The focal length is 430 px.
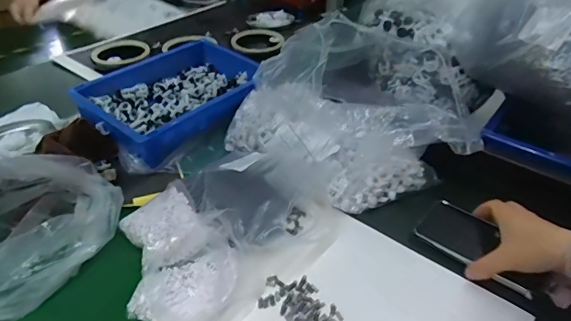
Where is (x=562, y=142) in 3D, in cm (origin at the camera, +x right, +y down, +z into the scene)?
(39.6, -2.5, 61.1)

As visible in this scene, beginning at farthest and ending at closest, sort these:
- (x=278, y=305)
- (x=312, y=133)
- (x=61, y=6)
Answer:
1. (x=61, y=6)
2. (x=312, y=133)
3. (x=278, y=305)

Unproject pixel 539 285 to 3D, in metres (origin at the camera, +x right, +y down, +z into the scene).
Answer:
(0.293, 0.144, 0.494)

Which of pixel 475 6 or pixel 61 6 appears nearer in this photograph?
pixel 475 6

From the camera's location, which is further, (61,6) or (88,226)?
(61,6)

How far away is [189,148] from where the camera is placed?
0.696 meters

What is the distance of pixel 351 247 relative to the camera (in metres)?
0.543

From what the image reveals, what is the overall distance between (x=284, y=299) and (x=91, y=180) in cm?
28.1

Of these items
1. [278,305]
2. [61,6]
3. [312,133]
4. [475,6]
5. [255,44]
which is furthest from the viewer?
[61,6]

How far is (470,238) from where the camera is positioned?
0.525 meters

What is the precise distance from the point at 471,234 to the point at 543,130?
21.7cm

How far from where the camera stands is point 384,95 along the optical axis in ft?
2.270

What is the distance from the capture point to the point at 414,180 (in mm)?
607

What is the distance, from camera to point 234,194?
0.519m

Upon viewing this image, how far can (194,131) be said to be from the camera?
701 mm

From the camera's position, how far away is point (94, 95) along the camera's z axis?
2.381ft

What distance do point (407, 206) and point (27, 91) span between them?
31.72 inches

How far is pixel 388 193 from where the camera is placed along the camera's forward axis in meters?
0.591

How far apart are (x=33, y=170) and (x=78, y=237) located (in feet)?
0.326

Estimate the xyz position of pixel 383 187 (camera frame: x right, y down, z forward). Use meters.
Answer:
(0.135, 0.038, 0.586)

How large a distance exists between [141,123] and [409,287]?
48.0 centimetres

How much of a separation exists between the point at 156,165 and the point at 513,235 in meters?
0.490

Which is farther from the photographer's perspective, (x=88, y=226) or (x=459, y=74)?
(x=459, y=74)
